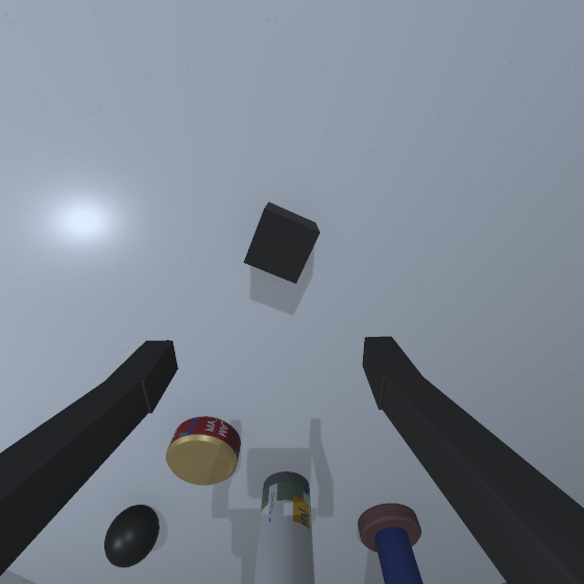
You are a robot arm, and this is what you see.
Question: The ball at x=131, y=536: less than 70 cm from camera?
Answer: yep

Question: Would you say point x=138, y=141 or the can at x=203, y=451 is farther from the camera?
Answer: the can at x=203, y=451

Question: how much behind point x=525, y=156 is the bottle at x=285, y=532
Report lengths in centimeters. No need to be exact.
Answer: 8 cm

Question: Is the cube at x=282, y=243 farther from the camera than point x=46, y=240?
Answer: nope

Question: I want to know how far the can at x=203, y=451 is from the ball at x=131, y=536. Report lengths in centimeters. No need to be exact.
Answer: 17 cm

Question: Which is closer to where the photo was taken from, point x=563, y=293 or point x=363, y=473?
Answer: point x=563, y=293

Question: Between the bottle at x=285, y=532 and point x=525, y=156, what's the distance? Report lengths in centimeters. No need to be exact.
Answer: 45 cm

